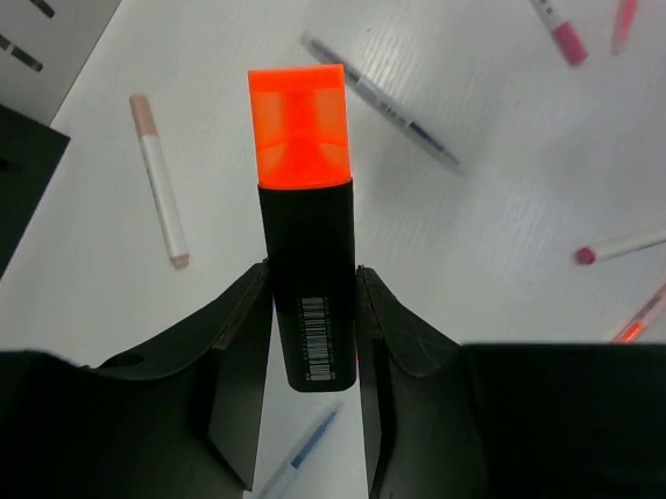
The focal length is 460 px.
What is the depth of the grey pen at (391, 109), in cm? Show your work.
True span ~ 14.8 cm
Edges: (303, 35), (458, 166)
Span in the image = sqrt((458 - 303)**2 + (166 - 35)**2) = 203 px
Depth = focal length * true span / span in the image = 460 * 14.8 / 203 = 33.5 cm
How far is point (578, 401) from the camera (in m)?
0.03
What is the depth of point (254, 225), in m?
0.32
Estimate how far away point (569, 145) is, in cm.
33.6
